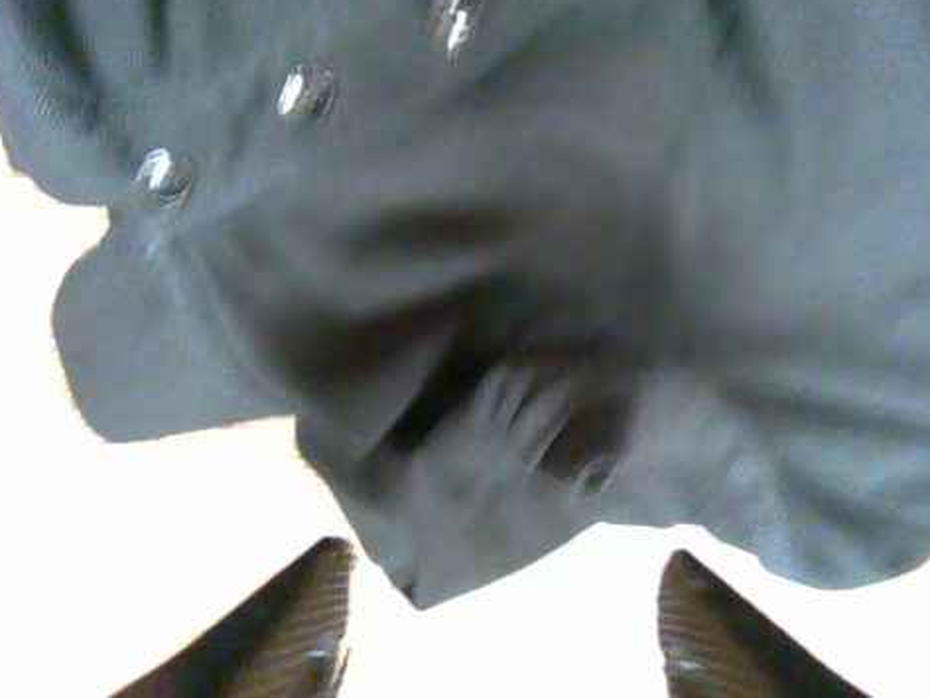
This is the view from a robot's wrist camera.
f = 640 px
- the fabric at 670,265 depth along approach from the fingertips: 7.6 centimetres
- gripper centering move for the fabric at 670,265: Right 3.9 centimetres / up 2.2 centimetres
